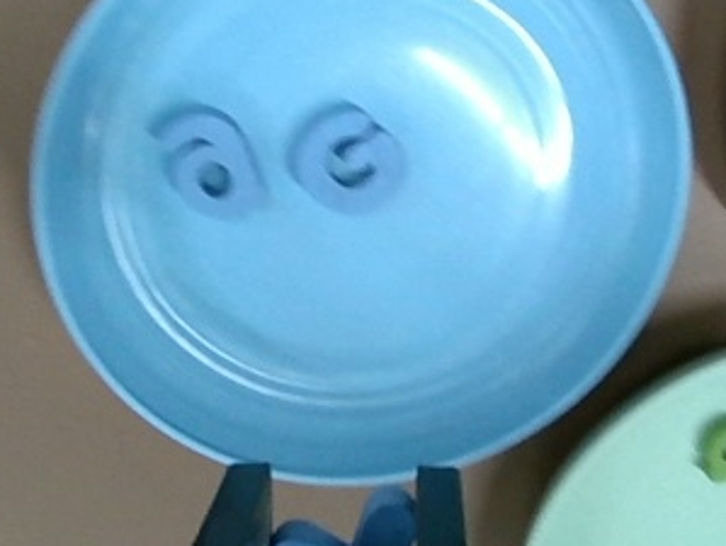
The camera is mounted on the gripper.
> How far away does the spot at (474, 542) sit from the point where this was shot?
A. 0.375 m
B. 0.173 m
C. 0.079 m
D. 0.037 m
A.
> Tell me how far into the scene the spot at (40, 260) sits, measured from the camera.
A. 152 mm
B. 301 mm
B.
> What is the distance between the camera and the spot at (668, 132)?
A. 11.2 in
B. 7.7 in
A.
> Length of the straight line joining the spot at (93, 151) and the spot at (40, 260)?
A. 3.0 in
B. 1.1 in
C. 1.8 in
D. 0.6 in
C.
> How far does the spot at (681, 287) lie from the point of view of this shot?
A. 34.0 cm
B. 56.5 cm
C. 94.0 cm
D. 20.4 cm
A.
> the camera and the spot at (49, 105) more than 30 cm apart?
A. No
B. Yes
A.
